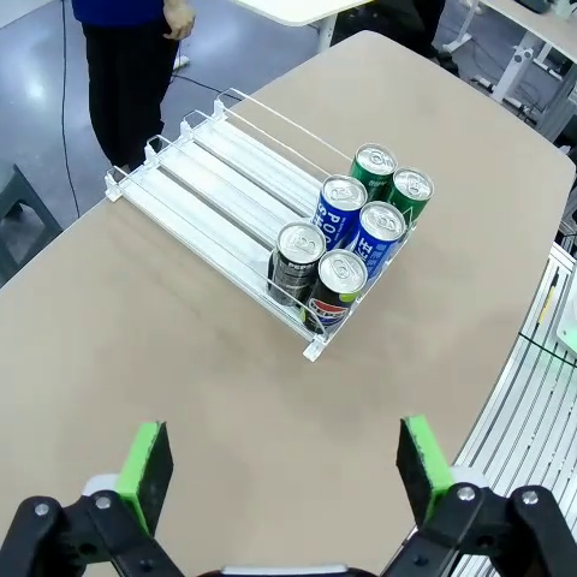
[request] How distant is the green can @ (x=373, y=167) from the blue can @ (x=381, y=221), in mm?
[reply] 80 millimetres
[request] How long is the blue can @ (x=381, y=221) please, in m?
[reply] 0.067 metres
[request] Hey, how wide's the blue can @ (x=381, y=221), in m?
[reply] 0.042 metres
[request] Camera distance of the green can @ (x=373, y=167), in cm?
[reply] 48.8 centimetres
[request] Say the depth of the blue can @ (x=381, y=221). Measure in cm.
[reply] 45.1 centimetres
